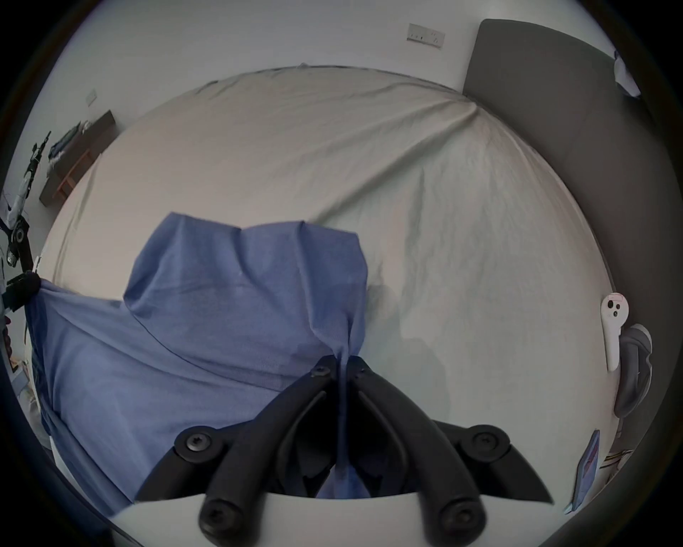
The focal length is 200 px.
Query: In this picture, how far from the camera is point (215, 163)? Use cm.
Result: approx. 22 centimetres
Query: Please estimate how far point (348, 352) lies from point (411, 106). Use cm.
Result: approx. 51 centimetres
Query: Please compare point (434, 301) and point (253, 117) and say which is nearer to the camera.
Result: point (434, 301)
